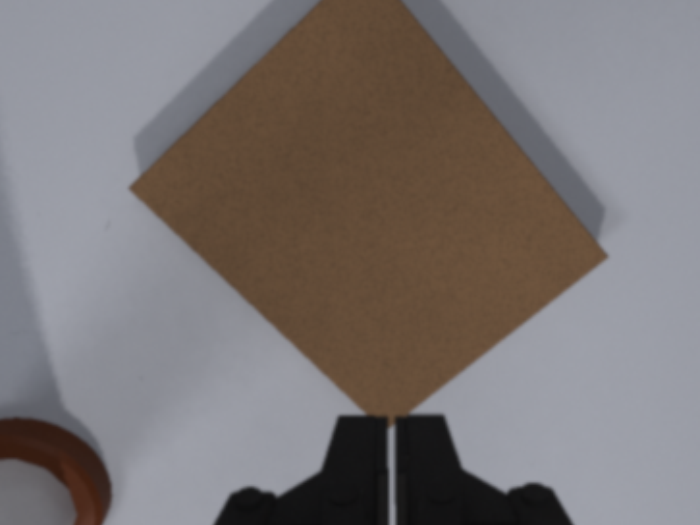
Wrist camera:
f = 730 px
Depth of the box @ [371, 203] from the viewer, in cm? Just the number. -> 34.1
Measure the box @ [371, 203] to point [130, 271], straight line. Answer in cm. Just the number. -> 13.0
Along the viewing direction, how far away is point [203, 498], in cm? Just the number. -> 42.3
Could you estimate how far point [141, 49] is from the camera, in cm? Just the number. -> 34.1
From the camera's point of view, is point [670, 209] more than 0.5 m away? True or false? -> False
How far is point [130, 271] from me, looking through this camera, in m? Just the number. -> 0.377
